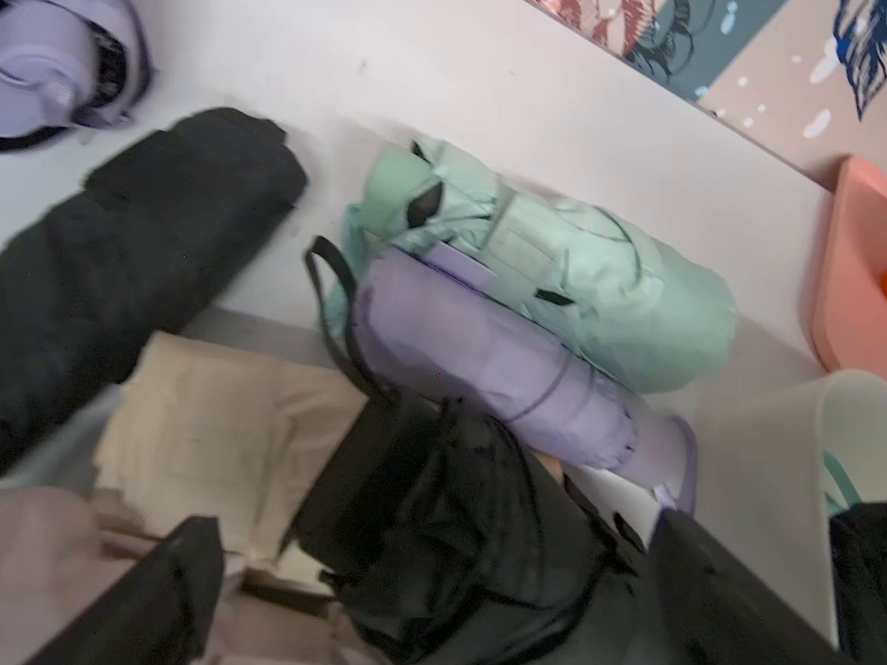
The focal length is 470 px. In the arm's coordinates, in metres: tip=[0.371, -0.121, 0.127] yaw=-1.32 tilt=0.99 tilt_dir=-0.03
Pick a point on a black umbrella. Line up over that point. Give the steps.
Black umbrella: pixel (451, 575)
Where the gripper would land: (383, 528)
Gap right in the image ≈ 0.019 m
Gap up in the image ≈ -0.011 m
Image right, in the arm's axes = (cos(yaw), sin(yaw)) = (cos(-1.32), sin(-1.32)) = (0.248, -0.969)
Image up, in the arm's axes = (-sin(yaw), cos(yaw)) = (0.969, 0.248)
Move = gap right · image right + gap up · image up = 0.019 · (0.248, -0.969) + (-0.011) · (0.969, 0.248) = (-0.006, -0.021) m
Goal = tip + move = (0.371, -0.121) + (-0.006, -0.021) = (0.365, -0.142) m
Distance to move = √((-0.006)² + (-0.021)²) = 0.022 m
Lined up before moving (within 0.02 m)? 0.022 ≥ 0.02, so no
